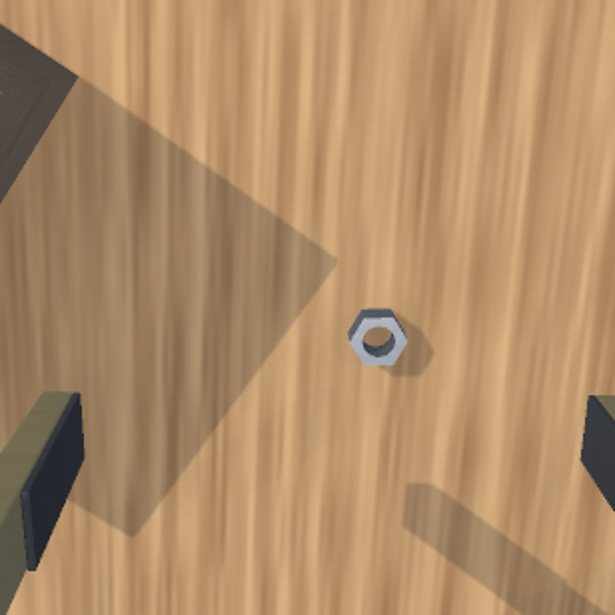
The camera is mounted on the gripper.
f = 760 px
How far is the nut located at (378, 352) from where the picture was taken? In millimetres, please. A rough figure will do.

200

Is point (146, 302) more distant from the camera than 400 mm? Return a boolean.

false

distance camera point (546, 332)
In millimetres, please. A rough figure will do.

203

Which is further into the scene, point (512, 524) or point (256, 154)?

point (512, 524)

